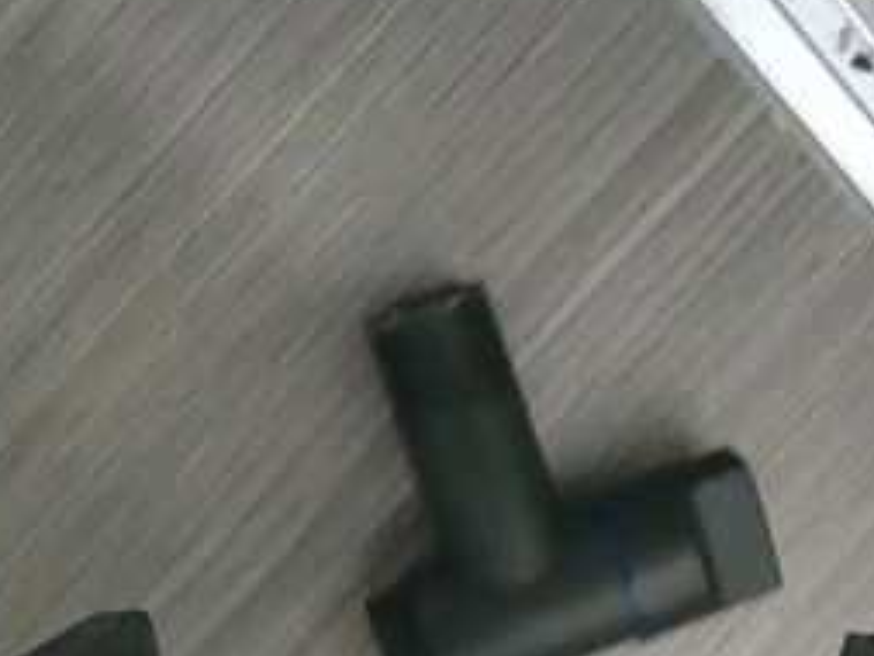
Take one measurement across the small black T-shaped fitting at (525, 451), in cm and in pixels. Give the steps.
Real size ≈ 6.1 cm
Opposite edges: (467, 284), (596, 652)
Size in pixels = sqrt((596 - 467)^2 + (652 - 284)^2) = 390 px
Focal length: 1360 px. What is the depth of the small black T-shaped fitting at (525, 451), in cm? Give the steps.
Distance = focal length * real size / size in pixels = 1360 * 6.1 / 390 = 21.3 cm
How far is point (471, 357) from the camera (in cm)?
20.3
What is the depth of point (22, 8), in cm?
19.8
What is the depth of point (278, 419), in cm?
22.0
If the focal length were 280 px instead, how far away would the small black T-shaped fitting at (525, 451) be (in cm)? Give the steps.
Distance = focal length * real size / size in pixels = 280 * 6.1 / 390 = 4.4 cm
